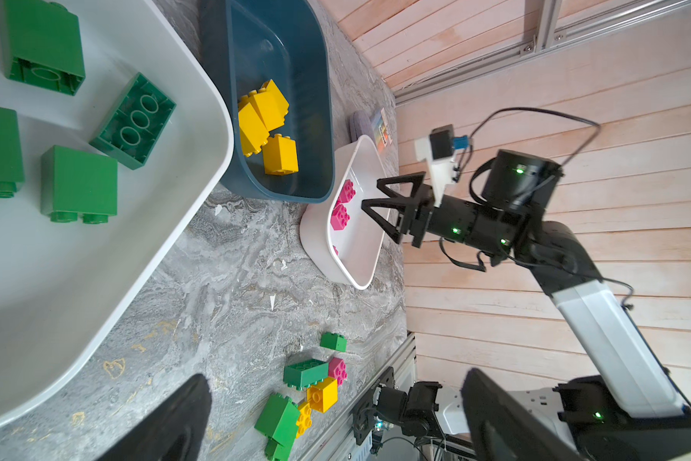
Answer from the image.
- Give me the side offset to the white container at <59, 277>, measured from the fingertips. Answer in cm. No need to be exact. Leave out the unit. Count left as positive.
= 19
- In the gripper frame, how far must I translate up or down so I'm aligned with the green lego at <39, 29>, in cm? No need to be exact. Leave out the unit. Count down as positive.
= -12
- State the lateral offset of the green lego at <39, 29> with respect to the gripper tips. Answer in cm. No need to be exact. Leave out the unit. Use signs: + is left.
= 18
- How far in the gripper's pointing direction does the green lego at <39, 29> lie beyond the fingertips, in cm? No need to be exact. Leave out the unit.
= 13
